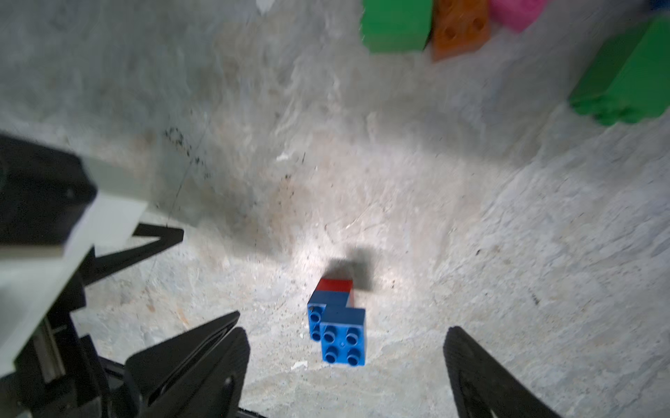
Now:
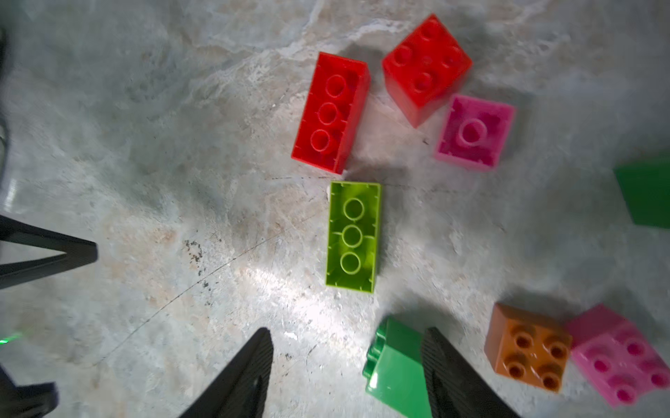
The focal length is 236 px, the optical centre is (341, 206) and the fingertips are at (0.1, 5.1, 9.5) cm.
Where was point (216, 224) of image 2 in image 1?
[181, 100]
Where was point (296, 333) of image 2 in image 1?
[286, 152]
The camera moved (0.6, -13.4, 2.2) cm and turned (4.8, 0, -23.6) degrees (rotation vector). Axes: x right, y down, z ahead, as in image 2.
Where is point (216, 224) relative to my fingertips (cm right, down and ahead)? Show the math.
In image 1: (181, 100)
Lens distortion: small
With the camera's turn undone = (181, 100) rotated by (-4.8, 0, 23.6) degrees = (237, 70)
Shift in y = 70 - 224 = -154 px
Pixels from centre = 70 - 206 = -136 px
Depth = (focal length × move down - pixels from centre × move ahead) / shift = (236 × (-13.4) - (-136) × 2.2) / (-154) = (-3162.4 - (-299.2)) / (-154) = -2863.2 / (-154) = 18.6 cm
Right of the camera = (x - centre x) × depth / focal length = (216 - 341) × 18.6 / 236 = -9.9 cm
Down from the camera = (y - centre y) × depth / focal length = (224 - 206) × 18.6 / 236 = 1.4 cm
Offset = (right, down, depth) - fingertips = (-9.9, 1.4, 18.6) - (0.1, 5.1, 9.5) = (-10.0, -3.7, 9.1) cm
Would the fingertips close on that exact spot? no
